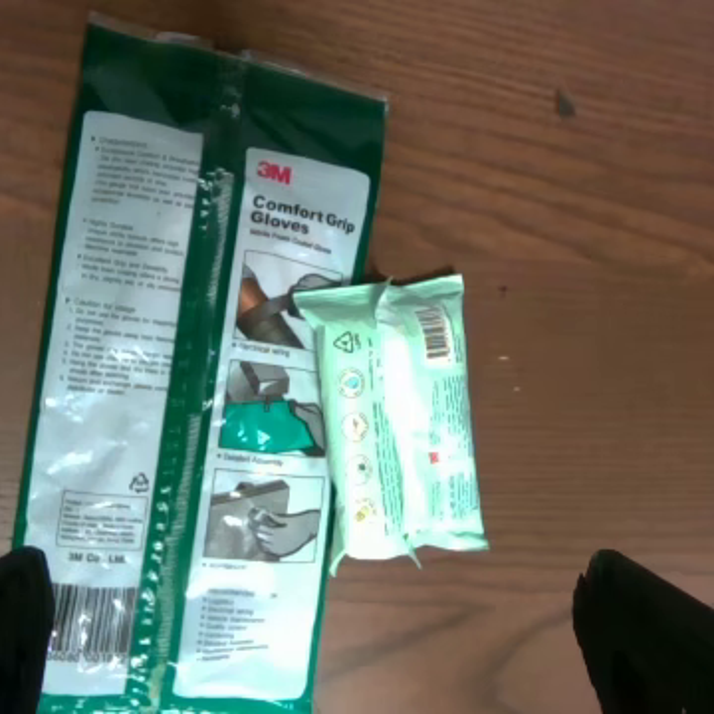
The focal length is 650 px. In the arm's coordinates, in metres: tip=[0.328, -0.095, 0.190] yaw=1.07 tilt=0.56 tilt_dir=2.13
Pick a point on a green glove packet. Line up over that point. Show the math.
Green glove packet: pixel (147, 357)
Going straight down, the gripper lands at: (176, 447)
Error right in the image ≈ -0.013 m
Error up in the image ≈ 0.038 m
Image right, in the arm's axes = (cos(yaw), sin(yaw)) = (cos(1.07), sin(1.07)) = (0.480, 0.877)
Image up, in the arm's axes = (-sin(yaw), cos(yaw)) = (-0.877, 0.480)
Move = error right * image right + error up * image up = -0.013 * (0.480, 0.877) + 0.038 * (-0.877, 0.480) = (-0.040, 0.007) m
New position = tip + move = (0.328, -0.095) + (-0.040, 0.007) = (0.288, -0.088) m
Distance to move = sqrt((-0.040)^2 + 0.007^2) = 0.041 m
Lined up before the move (within 0.02 m)? 0.041 >= 0.02, so no
